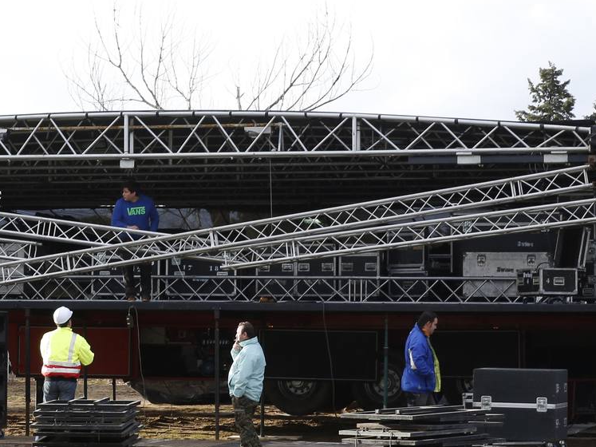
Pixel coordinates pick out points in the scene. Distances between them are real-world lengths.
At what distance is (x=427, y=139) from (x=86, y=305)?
5.40 m

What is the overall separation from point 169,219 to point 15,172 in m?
4.44

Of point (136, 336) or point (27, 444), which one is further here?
point (136, 336)

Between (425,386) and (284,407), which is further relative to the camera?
(284,407)

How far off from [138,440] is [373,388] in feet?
16.9

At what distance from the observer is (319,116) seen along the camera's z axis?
19.5 meters

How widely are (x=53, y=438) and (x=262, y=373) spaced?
227 centimetres

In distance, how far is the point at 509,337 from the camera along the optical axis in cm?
1945

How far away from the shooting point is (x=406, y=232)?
21108 millimetres

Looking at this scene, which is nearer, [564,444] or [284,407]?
[564,444]

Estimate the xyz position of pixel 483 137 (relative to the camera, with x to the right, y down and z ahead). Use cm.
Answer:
(256, -119, 1940)

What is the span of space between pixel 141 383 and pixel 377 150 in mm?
5099

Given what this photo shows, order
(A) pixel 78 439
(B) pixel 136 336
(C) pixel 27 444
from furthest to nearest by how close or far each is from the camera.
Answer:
1. (B) pixel 136 336
2. (C) pixel 27 444
3. (A) pixel 78 439

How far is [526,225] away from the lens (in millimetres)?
19167

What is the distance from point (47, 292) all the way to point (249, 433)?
25.3ft

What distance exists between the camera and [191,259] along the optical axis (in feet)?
70.9

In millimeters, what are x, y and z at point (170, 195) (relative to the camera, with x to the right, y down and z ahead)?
(-2321, -500, 25355)

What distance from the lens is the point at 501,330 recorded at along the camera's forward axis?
19.4 m

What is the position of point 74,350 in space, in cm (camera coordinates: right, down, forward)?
(-242, 138, 1511)

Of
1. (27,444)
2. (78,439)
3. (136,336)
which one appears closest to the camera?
(78,439)

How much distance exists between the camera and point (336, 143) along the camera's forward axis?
69.1 feet

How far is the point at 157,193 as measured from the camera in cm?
2497

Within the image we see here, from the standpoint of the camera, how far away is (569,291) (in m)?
18.9
